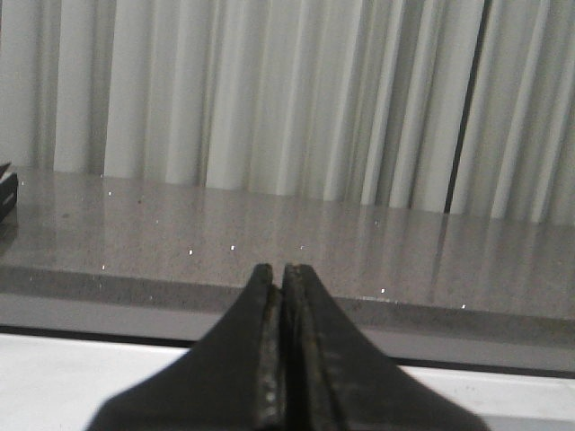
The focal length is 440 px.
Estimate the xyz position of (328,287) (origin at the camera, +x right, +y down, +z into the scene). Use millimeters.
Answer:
(57, 130, 622)

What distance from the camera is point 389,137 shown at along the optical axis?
1.221 metres

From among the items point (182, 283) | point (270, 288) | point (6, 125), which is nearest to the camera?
point (270, 288)

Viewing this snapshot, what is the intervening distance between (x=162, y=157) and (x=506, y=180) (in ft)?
3.108

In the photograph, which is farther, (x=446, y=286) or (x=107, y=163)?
(x=107, y=163)

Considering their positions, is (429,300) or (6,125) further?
(6,125)

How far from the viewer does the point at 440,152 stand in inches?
47.84

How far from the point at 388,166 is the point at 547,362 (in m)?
0.685

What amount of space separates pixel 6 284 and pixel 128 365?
0.198m

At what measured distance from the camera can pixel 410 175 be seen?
123.5cm

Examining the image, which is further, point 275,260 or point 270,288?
point 275,260

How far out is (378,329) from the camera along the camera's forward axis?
24.26 inches

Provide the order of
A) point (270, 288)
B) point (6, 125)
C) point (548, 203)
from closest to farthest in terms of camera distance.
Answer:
point (270, 288) < point (6, 125) < point (548, 203)

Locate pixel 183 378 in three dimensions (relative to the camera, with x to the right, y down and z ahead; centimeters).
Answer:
(-1.6, 2.7, 6.6)

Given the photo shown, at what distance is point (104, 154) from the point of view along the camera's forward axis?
46.41 inches

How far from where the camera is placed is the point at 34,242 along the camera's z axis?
2.184ft

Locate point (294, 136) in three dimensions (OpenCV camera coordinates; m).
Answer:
(0.016, -0.158, 1.186)

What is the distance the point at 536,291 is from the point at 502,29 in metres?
0.757

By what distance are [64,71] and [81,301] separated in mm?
750

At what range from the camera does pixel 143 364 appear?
1.854 ft

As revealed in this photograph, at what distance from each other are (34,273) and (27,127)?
72.5 centimetres

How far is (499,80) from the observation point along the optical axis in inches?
46.78

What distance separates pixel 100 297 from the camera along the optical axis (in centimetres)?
59.6
